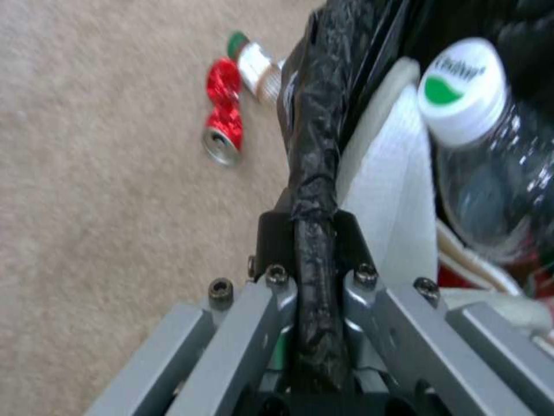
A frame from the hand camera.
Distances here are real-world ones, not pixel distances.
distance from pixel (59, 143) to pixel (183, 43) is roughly 23.5 cm
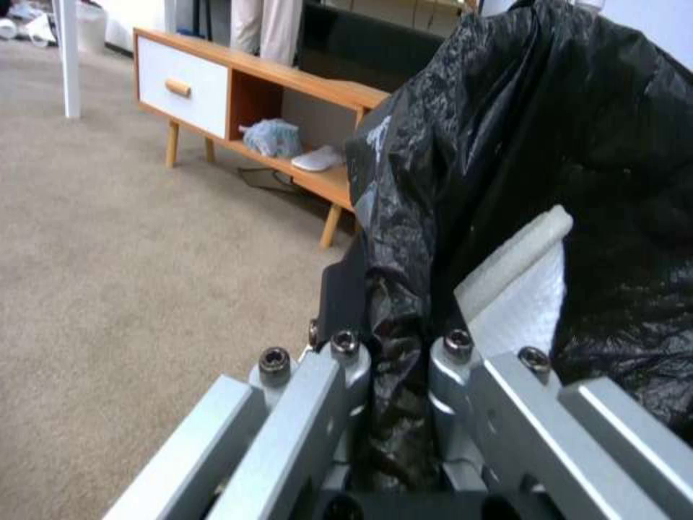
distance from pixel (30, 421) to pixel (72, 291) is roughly 28.8 cm
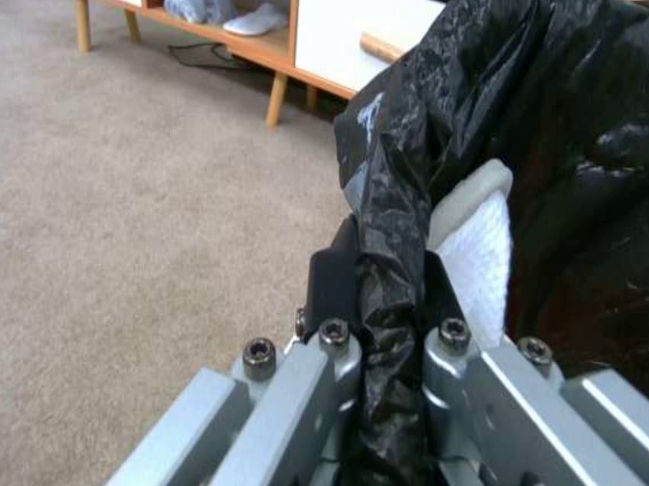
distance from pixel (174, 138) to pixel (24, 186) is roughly 32.3 cm
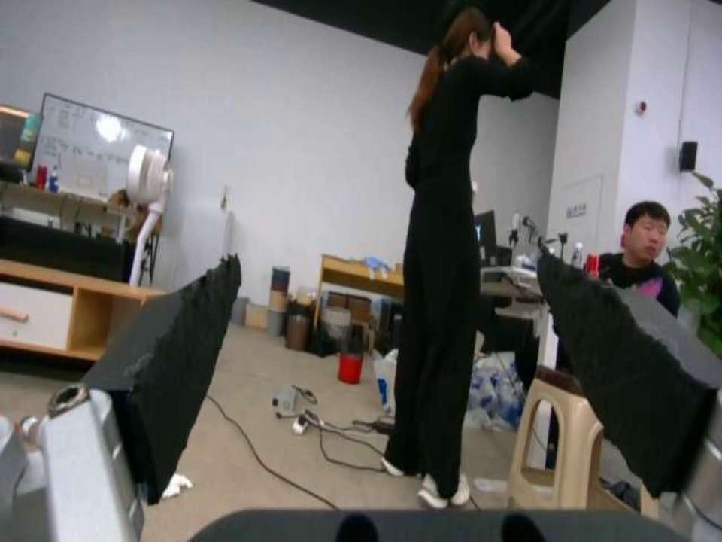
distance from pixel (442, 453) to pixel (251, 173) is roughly 422.7 cm
